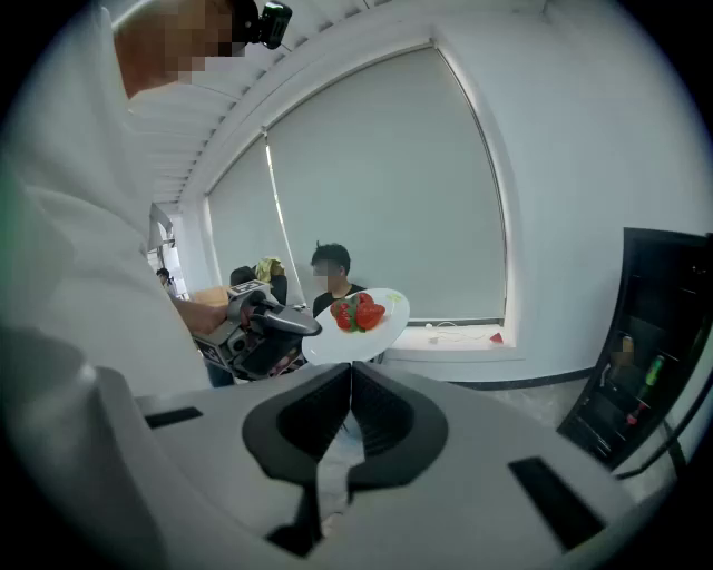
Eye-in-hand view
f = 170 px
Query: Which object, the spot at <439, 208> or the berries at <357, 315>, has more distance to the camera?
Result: The spot at <439, 208>
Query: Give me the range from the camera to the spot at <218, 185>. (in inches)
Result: About 53.2 inches
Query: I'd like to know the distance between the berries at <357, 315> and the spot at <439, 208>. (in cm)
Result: About 81.5 centimetres
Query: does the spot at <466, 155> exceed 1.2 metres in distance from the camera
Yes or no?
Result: No
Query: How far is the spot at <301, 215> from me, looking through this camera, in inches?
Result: About 41.9 inches
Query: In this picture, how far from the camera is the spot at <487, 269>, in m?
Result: About 0.749 metres
